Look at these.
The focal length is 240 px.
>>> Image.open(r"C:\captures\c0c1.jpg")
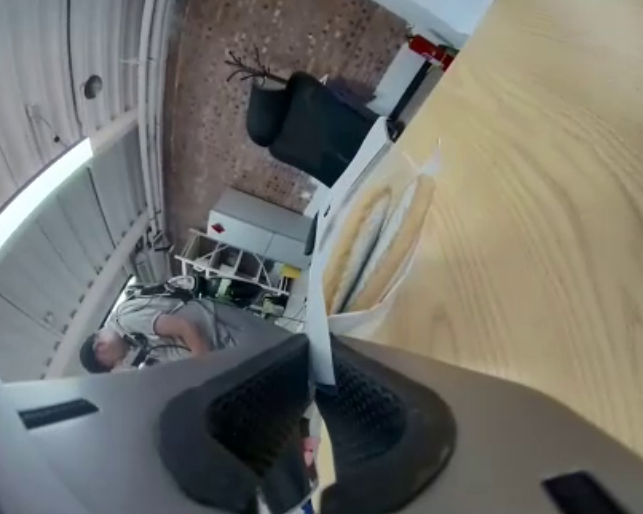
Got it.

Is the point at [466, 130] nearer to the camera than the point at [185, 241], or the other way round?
the point at [466, 130]
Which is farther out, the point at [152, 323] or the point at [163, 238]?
the point at [163, 238]
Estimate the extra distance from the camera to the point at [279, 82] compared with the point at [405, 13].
0.70 m
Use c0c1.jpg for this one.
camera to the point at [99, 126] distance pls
1.71 m
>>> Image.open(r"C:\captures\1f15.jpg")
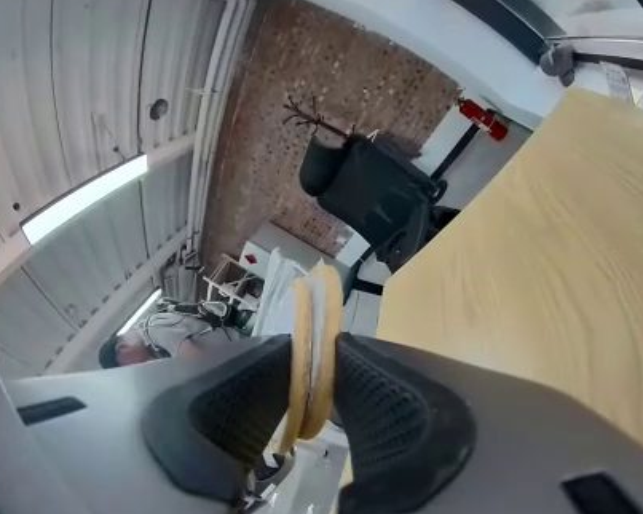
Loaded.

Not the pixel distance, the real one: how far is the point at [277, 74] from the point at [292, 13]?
0.62 m
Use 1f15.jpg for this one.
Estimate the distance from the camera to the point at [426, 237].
0.70 m
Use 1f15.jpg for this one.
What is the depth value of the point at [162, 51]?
1.42 m
